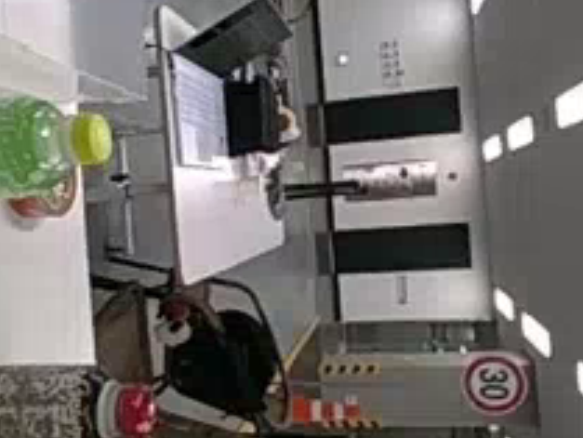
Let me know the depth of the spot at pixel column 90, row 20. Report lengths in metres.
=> 0.59
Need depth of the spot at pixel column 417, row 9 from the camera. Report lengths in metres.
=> 7.11
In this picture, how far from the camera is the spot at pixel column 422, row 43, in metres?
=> 7.15
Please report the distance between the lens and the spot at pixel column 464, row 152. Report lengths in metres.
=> 7.31
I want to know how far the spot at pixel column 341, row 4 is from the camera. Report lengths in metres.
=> 7.10
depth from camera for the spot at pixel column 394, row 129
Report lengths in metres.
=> 7.23
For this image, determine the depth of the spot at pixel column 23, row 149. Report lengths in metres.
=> 0.32
